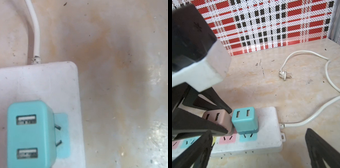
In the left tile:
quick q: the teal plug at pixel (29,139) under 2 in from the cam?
No
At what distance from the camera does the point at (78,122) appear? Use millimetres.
145 mm
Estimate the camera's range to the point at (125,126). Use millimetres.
178 mm
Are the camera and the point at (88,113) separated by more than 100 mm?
Yes
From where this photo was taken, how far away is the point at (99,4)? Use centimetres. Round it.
20 cm
